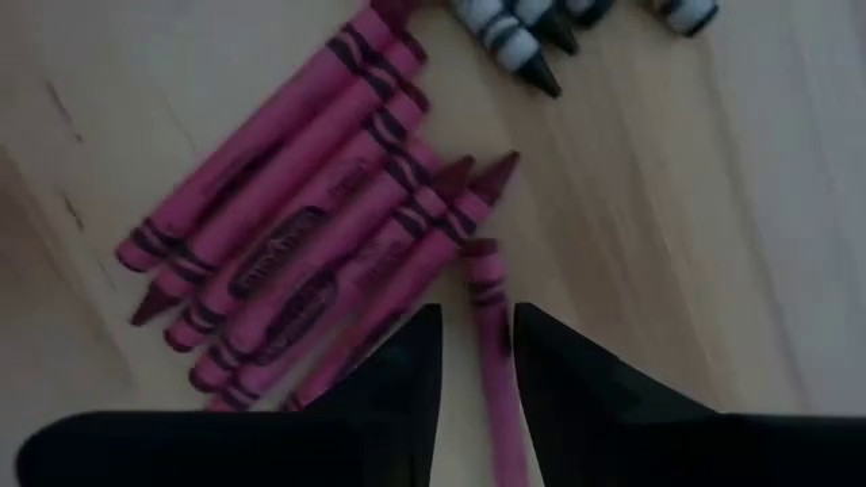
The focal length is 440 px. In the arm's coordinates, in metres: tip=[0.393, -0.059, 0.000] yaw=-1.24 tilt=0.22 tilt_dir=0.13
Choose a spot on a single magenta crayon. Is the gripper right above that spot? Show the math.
Single magenta crayon: pixel (490, 337)
Where the gripper would land: (481, 319)
Error right in the picture ≈ 0.002 m
Error up in the picture ≈ -0.005 m
Picture right, in the arm's axes = (cos(yaw), sin(yaw)) = (cos(-1.24), sin(-1.24)) = (0.325, -0.946)
Picture up, in the arm's axes = (-sin(yaw), cos(yaw)) = (0.946, 0.325)
Move = error right × picture right + error up × picture up = 0.002 × (0.325, -0.946) + (-0.005) × (0.946, 0.325) = (-0.004, -0.004) m
Target = tip + move = (0.393, -0.059) + (-0.004, -0.004) = (0.389, -0.063) m
Distance to move = √((-0.004)² + (-0.004)²) = 0.006 m
Lined up (within 0.02 m)? 0.006 < 0.02, so yes
